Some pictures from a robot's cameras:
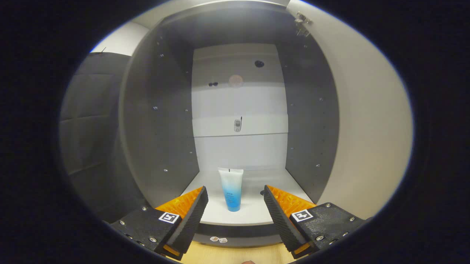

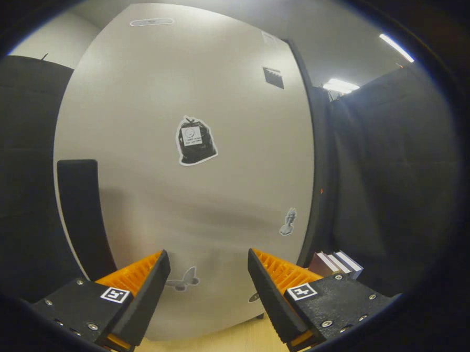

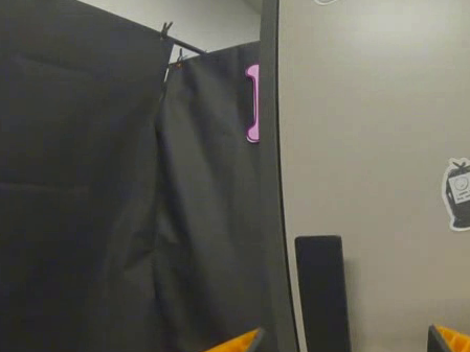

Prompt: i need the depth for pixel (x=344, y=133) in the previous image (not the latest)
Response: 968 mm

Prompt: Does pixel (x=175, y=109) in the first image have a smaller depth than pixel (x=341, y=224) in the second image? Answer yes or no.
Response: Yes

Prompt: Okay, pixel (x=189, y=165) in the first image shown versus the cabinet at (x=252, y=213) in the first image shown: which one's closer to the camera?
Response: The cabinet at (x=252, y=213) in the first image shown

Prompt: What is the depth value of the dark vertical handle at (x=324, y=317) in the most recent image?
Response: 191 mm

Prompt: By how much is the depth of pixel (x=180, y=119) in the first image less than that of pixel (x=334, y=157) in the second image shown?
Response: 688 mm

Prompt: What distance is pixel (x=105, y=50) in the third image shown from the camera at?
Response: 1190 mm

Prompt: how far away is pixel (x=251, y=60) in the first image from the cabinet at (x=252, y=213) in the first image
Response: 563 mm

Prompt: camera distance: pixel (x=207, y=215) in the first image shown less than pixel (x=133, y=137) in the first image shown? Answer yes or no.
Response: No

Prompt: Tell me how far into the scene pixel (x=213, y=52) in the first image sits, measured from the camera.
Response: 399 mm

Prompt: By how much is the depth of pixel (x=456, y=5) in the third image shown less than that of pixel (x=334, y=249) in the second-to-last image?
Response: 676 mm

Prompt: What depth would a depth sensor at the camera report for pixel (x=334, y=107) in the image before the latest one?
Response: 1045 mm

